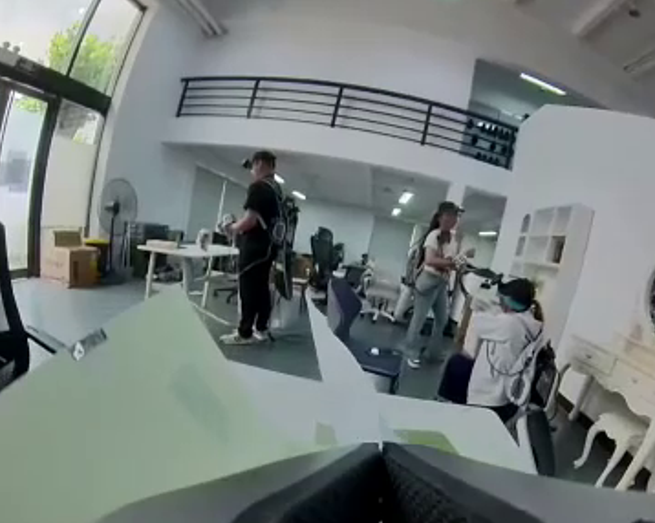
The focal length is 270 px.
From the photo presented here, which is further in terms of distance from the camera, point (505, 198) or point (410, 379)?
point (505, 198)

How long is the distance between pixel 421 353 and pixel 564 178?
330.7 cm

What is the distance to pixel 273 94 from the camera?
221.36 inches

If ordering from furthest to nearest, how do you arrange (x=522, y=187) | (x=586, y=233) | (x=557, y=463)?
(x=522, y=187), (x=586, y=233), (x=557, y=463)

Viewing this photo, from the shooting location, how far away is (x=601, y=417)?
46.75 inches

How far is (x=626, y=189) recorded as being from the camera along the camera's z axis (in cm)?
195.6

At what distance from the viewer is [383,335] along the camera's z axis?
3918 mm

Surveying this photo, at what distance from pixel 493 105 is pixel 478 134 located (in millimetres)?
1931

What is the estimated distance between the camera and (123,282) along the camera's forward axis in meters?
4.90

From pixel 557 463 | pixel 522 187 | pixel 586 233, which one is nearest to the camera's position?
pixel 557 463

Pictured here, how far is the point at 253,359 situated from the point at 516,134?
6439 mm

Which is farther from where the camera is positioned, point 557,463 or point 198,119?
point 198,119

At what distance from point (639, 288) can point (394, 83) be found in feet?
18.49

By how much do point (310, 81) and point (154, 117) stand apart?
3.27 metres

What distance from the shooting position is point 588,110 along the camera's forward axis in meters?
2.71

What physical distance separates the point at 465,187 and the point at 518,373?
468.4cm

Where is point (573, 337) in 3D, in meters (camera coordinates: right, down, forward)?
(2.208, 0.623, 1.831)

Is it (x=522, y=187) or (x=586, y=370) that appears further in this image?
(x=522, y=187)

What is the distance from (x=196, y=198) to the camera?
292.94 inches

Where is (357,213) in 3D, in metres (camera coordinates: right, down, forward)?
(0.905, -1.514, 8.592)

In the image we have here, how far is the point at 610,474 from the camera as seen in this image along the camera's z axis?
1058 millimetres

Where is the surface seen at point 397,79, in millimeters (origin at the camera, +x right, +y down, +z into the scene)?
(1321, -3881, 5325)

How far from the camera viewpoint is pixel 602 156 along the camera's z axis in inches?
93.82
